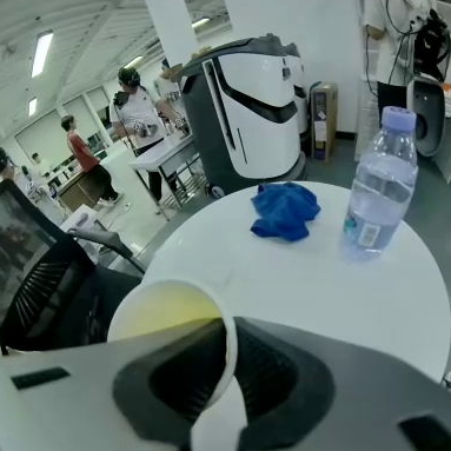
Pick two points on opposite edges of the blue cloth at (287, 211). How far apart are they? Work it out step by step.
Actual size ≈ 11.3 cm
Edge pixels: (256, 211), (319, 211)
Size in pixels = 319 - 256 = 63 px
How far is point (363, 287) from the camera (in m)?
0.194
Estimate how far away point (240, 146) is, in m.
1.034
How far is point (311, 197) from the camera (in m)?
0.308
